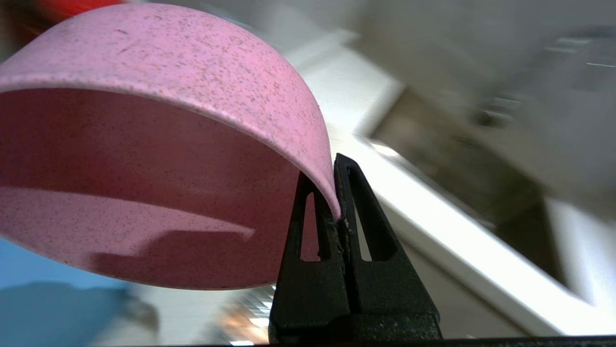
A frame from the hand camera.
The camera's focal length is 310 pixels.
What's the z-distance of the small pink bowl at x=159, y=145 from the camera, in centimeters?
The z-distance from the camera to the small pink bowl at x=159, y=145 is 17 centimeters.
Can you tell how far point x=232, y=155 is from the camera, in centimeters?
Along the camera's viewing axis, point x=232, y=155 is 18 centimeters out.
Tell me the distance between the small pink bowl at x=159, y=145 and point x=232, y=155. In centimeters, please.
The distance separating the small pink bowl at x=159, y=145 and point x=232, y=155 is roughly 4 centimeters.
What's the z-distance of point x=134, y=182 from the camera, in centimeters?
Looking through the camera, point x=134, y=182 is about 17 centimeters away.
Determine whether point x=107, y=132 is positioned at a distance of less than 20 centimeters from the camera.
yep
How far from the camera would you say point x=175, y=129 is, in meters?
The estimated depth of point x=175, y=129 from the camera is 0.17 meters.
